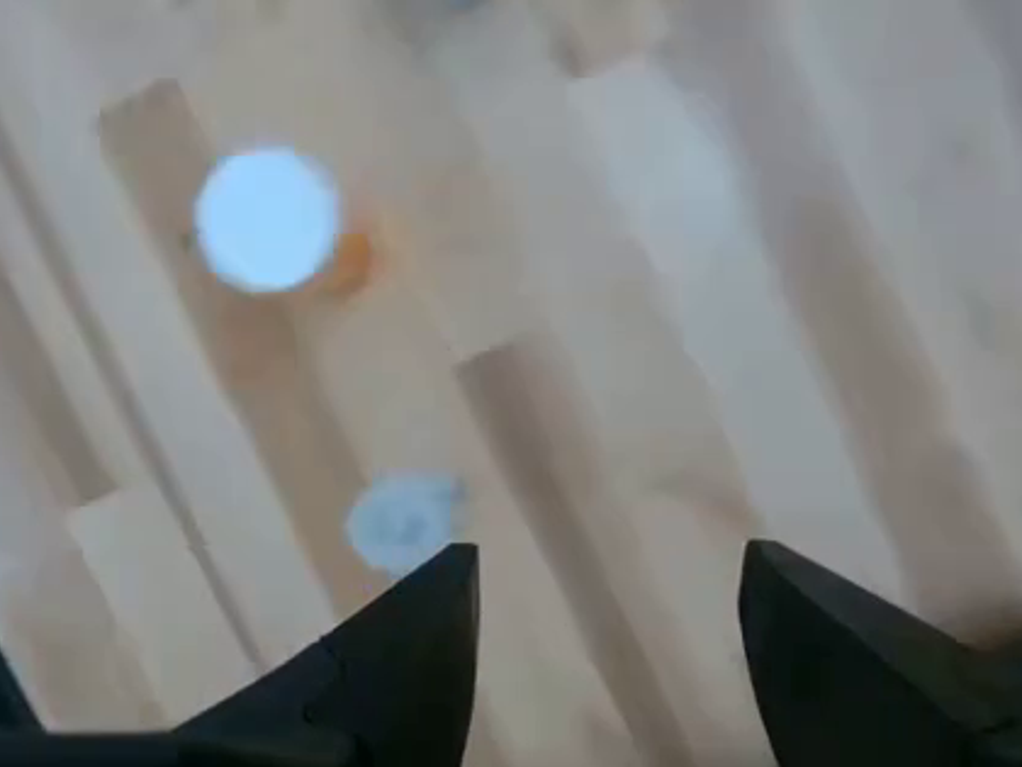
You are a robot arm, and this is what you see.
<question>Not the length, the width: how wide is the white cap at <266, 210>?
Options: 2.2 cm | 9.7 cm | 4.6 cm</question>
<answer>4.6 cm</answer>
